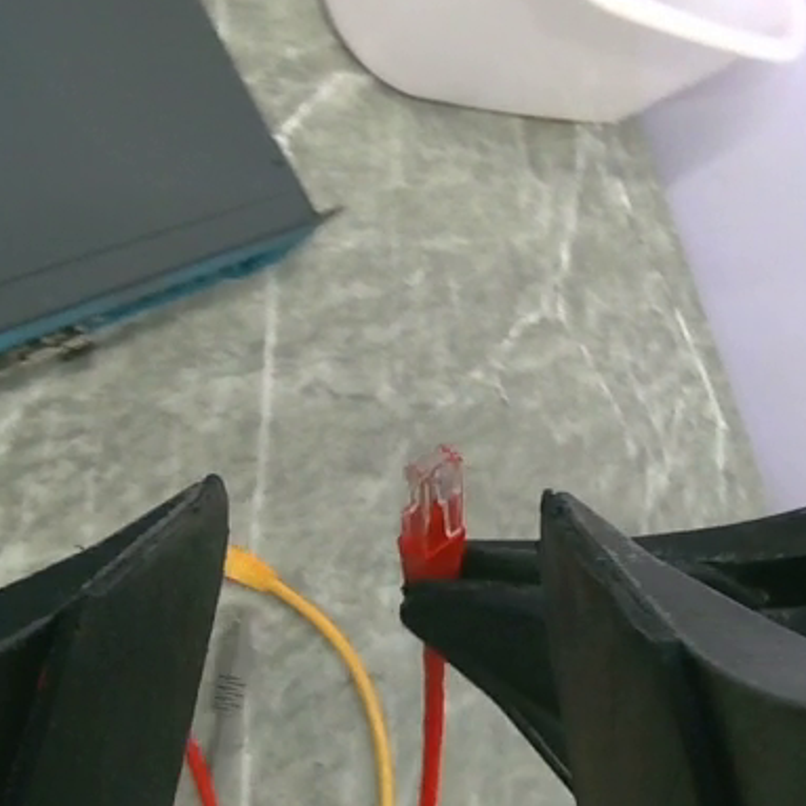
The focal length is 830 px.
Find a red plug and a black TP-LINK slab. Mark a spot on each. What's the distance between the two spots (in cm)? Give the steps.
Red plug: pixel (432, 537), depth ≈ 17.5 cm
Black TP-LINK slab: pixel (7, 139), depth ≈ 30.3 cm
Difference in the image plane ≈ 20.0 cm
Depth difference = 30.3 − 17.5 = 12.8 cm
Distance = √(difference in the image plane² + depth difference²) = √(20.0² + 12.8²) = 23.7 cm
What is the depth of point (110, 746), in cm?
9.7
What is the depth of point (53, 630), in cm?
8.3
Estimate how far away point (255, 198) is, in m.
0.37
